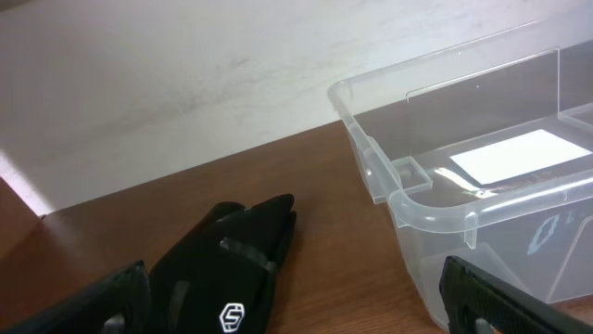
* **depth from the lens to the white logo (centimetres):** 25
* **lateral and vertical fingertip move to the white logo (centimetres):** left by 5, down by 15
